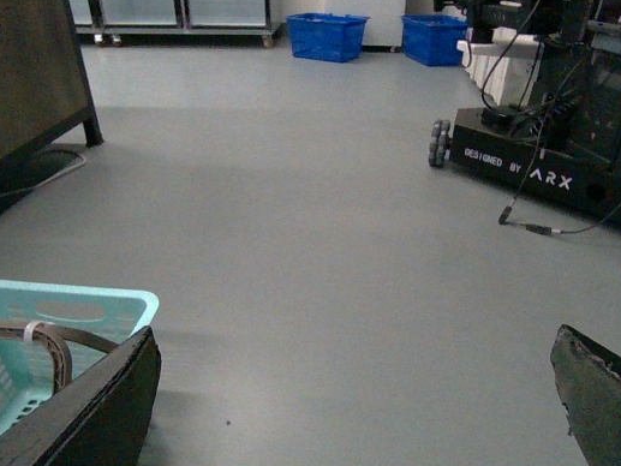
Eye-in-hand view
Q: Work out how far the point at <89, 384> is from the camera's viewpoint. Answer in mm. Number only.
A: 79
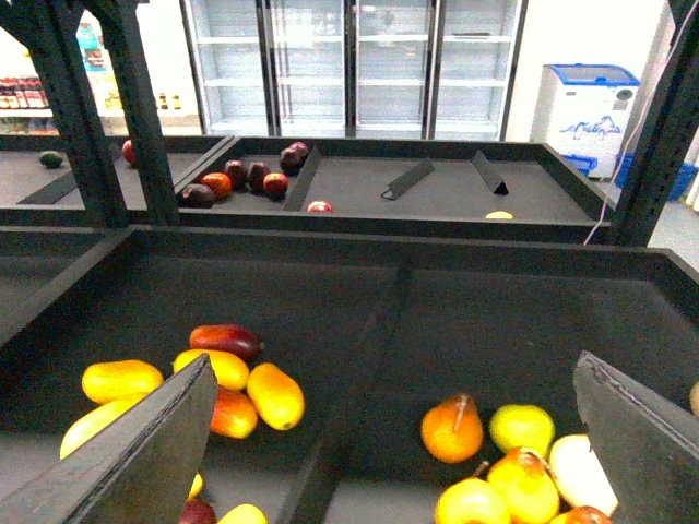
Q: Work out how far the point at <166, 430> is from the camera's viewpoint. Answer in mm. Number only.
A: 78
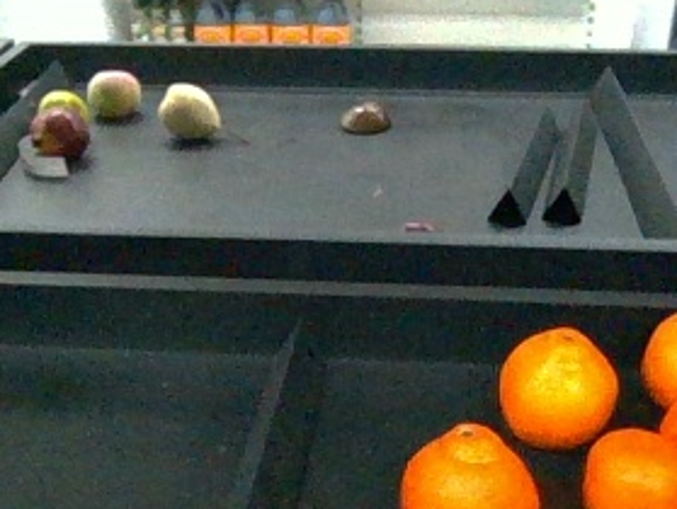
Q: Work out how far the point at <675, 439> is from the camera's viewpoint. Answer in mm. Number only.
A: 712
